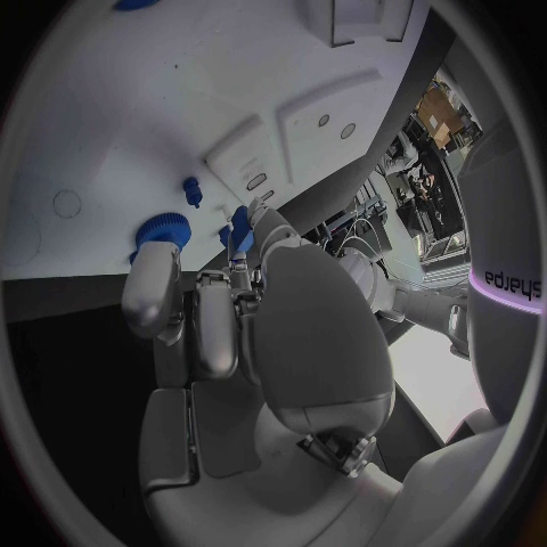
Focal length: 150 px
distance from camera to the surface at (x=206, y=259) - 29 cm
the surface at (x=292, y=112) z distance from camera - 9 cm
proximity winner the surface at (x=321, y=165) vs the surface at (x=337, y=144) - the surface at (x=337, y=144)
closer to camera (the surface at (x=177, y=122) vs the surface at (x=189, y=165)) - the surface at (x=177, y=122)
distance from camera to the surface at (x=180, y=170) - 10 cm
